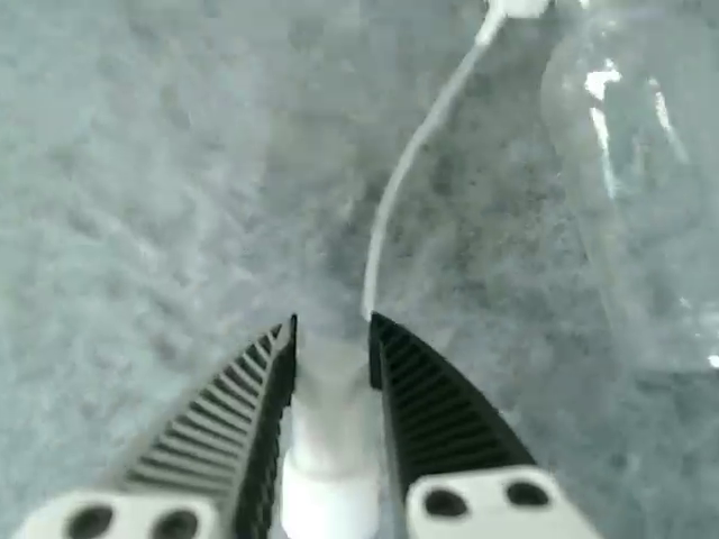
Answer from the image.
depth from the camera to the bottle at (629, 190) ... 158 mm
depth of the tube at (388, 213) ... 167 mm
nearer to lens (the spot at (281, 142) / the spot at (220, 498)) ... the spot at (220, 498)
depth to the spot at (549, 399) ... 166 mm
